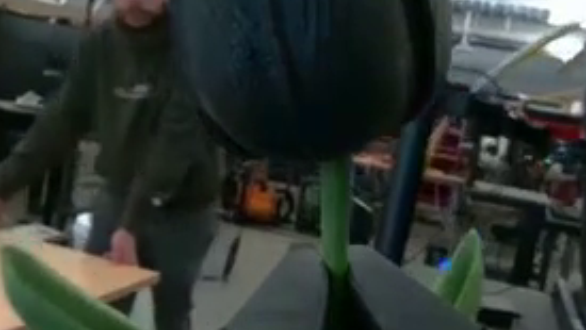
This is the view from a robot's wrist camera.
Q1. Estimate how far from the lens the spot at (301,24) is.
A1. about 8.2 cm

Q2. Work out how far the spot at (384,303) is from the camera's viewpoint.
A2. about 8.4 cm

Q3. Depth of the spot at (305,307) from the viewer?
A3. about 8.2 cm

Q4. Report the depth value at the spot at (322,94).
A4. about 8.5 cm

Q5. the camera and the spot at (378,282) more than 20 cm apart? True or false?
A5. false

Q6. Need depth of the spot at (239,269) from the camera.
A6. about 467.2 cm

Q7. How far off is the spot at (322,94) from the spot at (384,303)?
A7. about 2.6 cm

